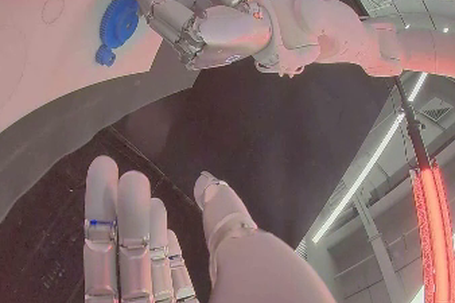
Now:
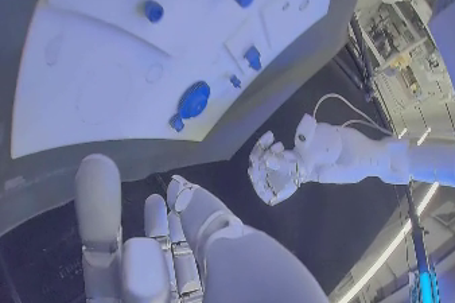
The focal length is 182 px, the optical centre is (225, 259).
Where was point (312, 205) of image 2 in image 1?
[293, 113]
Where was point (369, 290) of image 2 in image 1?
[363, 193]
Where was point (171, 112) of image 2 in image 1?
[94, 45]
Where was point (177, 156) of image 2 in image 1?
[122, 99]
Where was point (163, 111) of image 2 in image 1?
[83, 48]
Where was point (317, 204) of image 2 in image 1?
[297, 110]
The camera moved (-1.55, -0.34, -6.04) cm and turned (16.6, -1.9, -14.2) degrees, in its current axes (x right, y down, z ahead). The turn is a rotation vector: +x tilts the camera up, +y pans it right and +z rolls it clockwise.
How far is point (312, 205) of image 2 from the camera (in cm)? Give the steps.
Match in image 1: (293, 113)
Lens distortion: too large to triangulate
Estimated depth ≈ 90.3 cm
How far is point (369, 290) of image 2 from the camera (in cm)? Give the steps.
Match in image 1: (363, 193)
Lens distortion: too large to triangulate
Estimated depth ≈ 221.0 cm
